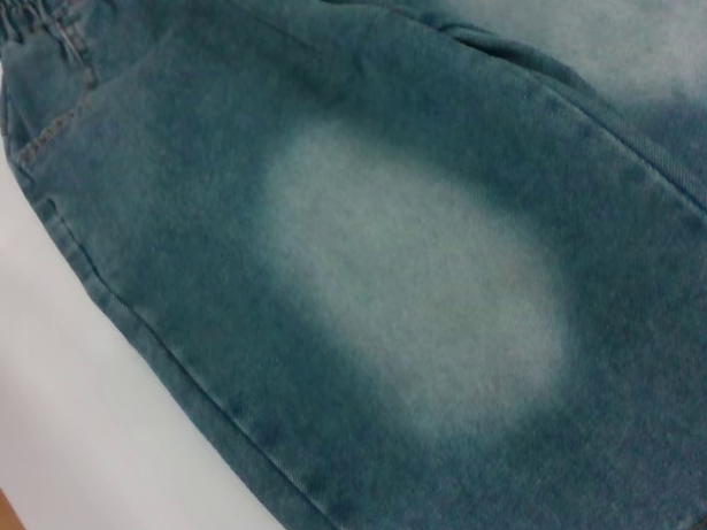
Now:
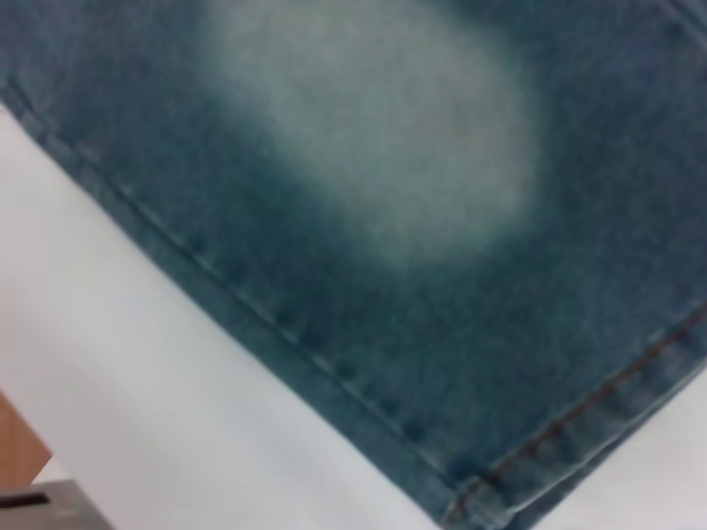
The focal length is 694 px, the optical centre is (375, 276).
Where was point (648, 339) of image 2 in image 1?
[677, 527]
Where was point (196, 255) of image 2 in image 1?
[235, 418]
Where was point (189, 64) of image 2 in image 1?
[242, 237]
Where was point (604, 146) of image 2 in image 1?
[628, 328]
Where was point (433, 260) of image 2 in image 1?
[463, 432]
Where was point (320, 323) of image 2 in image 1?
[350, 491]
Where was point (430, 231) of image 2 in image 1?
[460, 403]
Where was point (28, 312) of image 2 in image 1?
[73, 465]
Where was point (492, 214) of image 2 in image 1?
[521, 389]
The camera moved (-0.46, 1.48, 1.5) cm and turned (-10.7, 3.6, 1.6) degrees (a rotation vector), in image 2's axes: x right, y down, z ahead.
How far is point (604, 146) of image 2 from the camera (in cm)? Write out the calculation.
In image 1: (628, 328)
Lens distortion: small
Corrected for the turn = (628, 328) rotated by (10.7, -3.6, -1.6) degrees = (580, 192)
Disparity in y = 192 - 146 = 46 px
Pixels from centre = 192 - 276 = -84 px
Depth = (focal length * move down - pixels from centre * move ahead) / disparity = (694 * 1.48 - (-84) * 1.5) / 46 = (1027.12 - (-126)) / 46 = 1153.12 / 46 = 25.1 cm
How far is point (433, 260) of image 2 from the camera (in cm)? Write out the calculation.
In image 1: (463, 432)
Lens distortion: small
Corrected for the turn = (463, 432) rotated by (10.7, -3.6, -1.6) degrees = (420, 297)
Disparity in y = 297 - 260 = 37 px
Pixels from centre = 297 - 276 = 21 px
Depth = (focal length * move down - pixels from centre * move ahead) / disparity = (694 * 1.48 - 21 * 1.5) / 37 = (1027.12 - 31.5) / 37 = 995.62 / 37 = 26.9 cm
